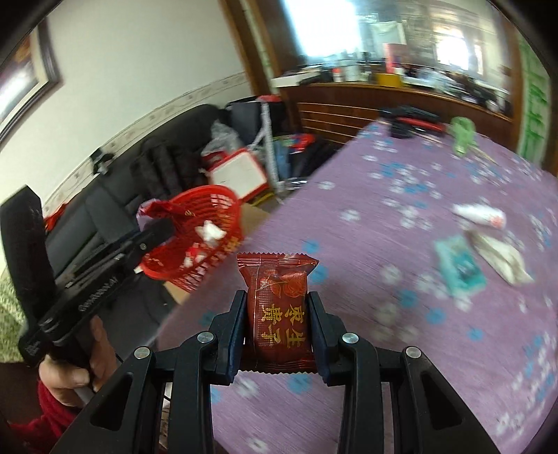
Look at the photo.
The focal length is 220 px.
* **3D distance between point (234,132) and the dark red snack packet at (277,307):** 43.7 inches.
* **Euclidean distance point (258,141) to point (316,95):** 15.4 inches.
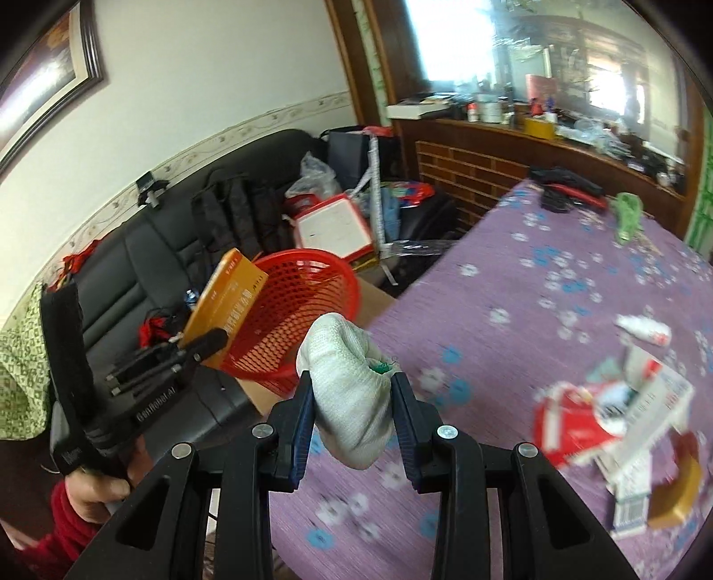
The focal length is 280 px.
* **3D distance between the purple flowered tablecloth at (534,312) and point (265,381):** 12.6 inches.
* **Euclidean distance the white cloth glove at (350,388) to point (452,111):** 43.1 inches.
